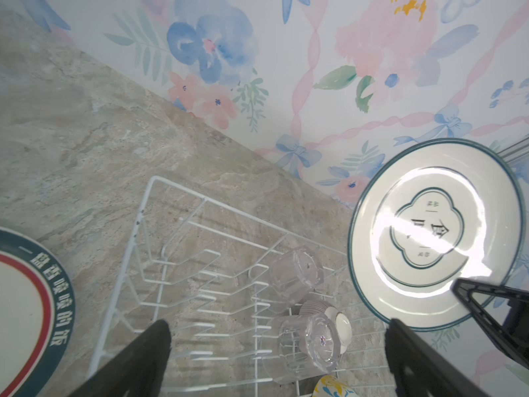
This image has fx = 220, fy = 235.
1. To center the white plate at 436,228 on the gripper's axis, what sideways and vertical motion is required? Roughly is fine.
right 16 centimetres, down 3 centimetres
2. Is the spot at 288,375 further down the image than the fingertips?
yes
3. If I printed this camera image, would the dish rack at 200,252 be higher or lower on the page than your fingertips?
higher
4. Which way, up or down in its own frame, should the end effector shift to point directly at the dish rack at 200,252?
down
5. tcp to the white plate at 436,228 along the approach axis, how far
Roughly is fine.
around 13 centimetres
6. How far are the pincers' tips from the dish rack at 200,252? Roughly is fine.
around 29 centimetres
